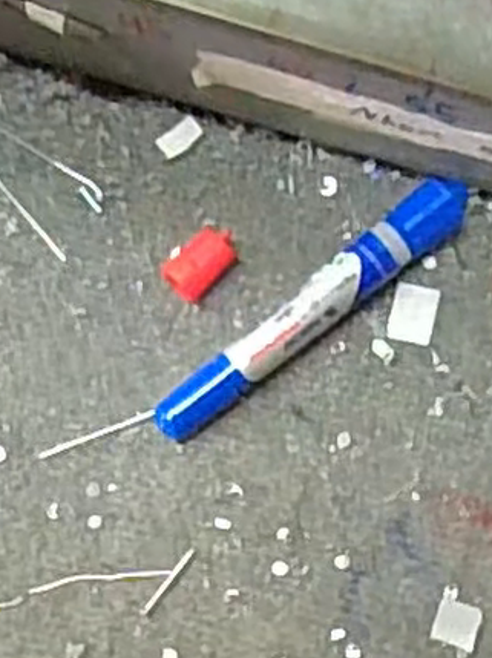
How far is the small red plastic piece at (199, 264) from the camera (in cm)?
38.2
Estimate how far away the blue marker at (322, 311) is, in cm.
38.0
